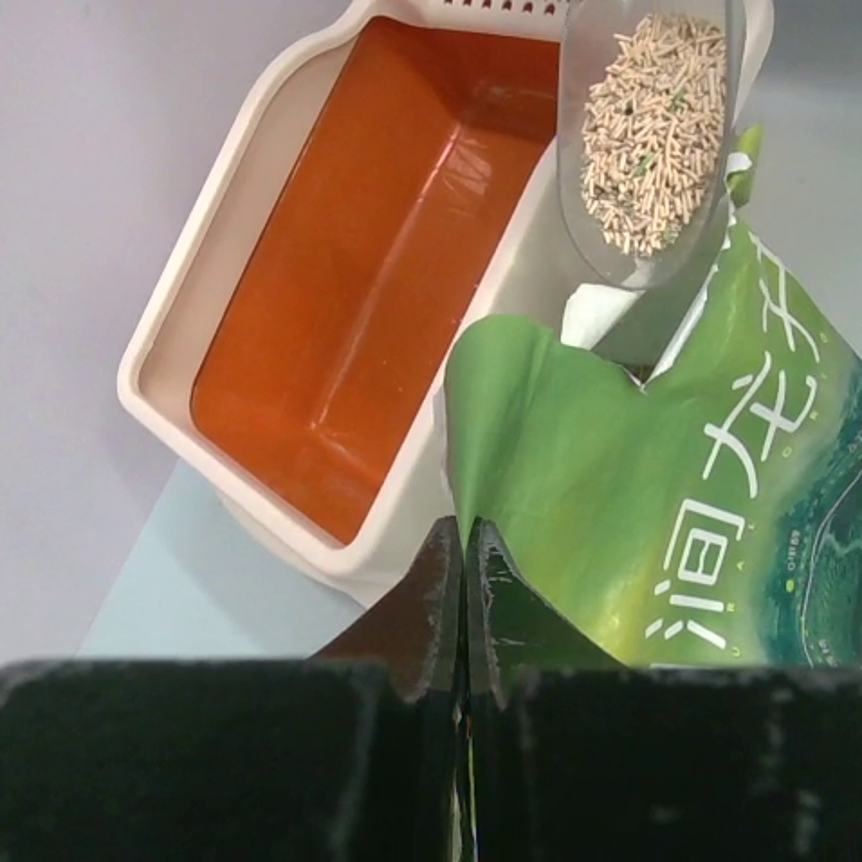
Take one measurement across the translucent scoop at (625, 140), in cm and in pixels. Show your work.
Actual size ≈ 5.4 cm
Edges: (560, 138), (729, 144)
Size in pixels = sqrt((729 - 560)^2 + (144 - 138)^2) = 169 px
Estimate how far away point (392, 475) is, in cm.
31.6
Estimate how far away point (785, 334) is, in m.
0.221
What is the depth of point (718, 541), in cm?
21.8
